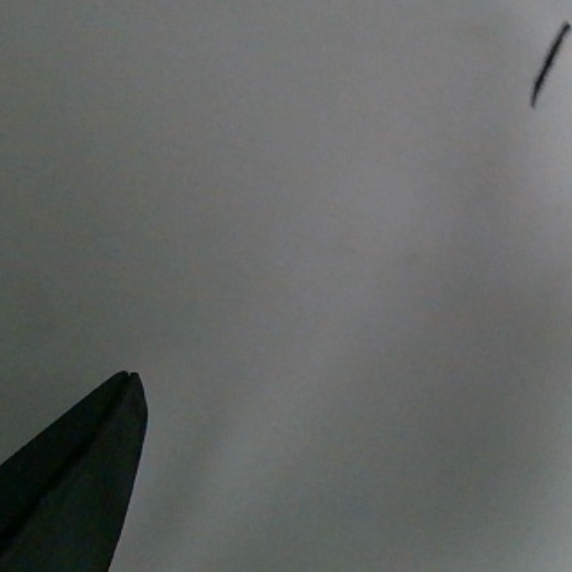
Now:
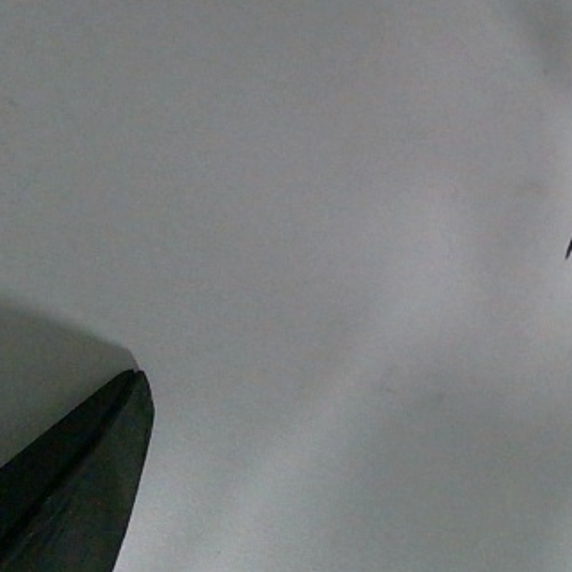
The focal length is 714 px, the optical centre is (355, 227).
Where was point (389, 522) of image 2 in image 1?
[382, 392]
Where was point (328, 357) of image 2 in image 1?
[274, 219]
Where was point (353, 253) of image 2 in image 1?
[280, 109]
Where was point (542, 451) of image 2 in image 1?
[547, 316]
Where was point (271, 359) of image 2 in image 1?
[210, 223]
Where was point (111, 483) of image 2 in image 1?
on the gripper
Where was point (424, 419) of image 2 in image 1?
[400, 283]
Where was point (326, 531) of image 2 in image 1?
[312, 401]
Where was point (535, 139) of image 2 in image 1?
out of view
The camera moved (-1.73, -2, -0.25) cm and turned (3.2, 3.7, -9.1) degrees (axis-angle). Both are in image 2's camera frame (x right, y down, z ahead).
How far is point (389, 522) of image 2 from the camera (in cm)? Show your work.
In image 1: (382, 392)
Lens distortion: small
With the camera's turn undone = (382, 392) rotated by (-3.2, -3.7, 9.1) degrees = (306, 433)
Parallax in y = 433 - 522 = -89 px
Pixels from centre = 433 - 227 = 206 px
Depth = (focal length · move down - pixels from centre · move ahead) / parallax = (714 · (-2) - 206 · (-0.25)) / (-89) = (-1428 - (-51.5)) / (-89) = -1376.5 / (-89) = 15.5 cm
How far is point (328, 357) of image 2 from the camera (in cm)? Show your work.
In image 1: (274, 219)
Lens distortion: small
With the camera's turn undone = (274, 219) rotated by (-3.2, -3.7, 9.1) degrees = (226, 242)
Parallax in y = 242 - 357 = -115 px
Pixels from centre = 242 - 227 = 15 px
Depth = (focal length · move down - pixels from centre · move ahead) / parallax = (714 · (-2) - 15 · (-0.25)) / (-115) = (-1428 - (-3.75)) / (-115) = -1424.25 / (-115) = 12.4 cm
